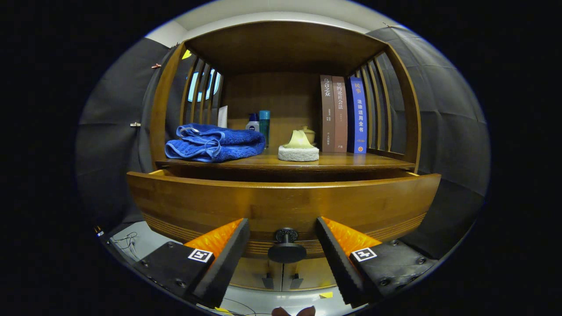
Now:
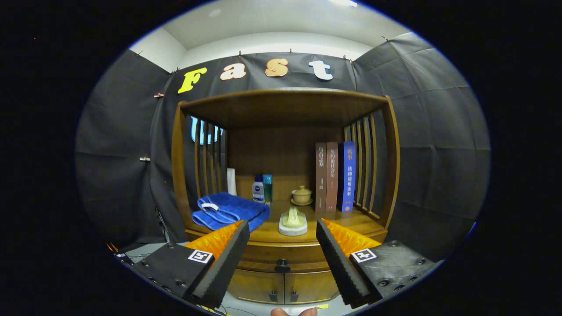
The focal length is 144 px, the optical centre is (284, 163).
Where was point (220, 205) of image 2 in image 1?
[203, 130]
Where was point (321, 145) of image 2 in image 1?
[326, 77]
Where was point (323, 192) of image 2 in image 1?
[331, 125]
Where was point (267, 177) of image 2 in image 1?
[264, 112]
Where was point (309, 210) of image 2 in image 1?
hidden
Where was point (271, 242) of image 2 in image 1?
[267, 167]
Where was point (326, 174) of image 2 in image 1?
[333, 106]
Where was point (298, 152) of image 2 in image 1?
[300, 94]
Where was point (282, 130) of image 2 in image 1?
[283, 74]
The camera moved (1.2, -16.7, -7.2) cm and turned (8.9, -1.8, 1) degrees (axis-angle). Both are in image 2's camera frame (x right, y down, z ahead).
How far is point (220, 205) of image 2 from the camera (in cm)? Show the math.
Same point in image 1: (203, 130)
Lens distortion: too large to triangulate
Depth ~ 35.9 cm
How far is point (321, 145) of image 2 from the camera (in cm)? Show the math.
Same point in image 1: (326, 77)
Lens distortion: too large to triangulate
Depth ~ 44.3 cm
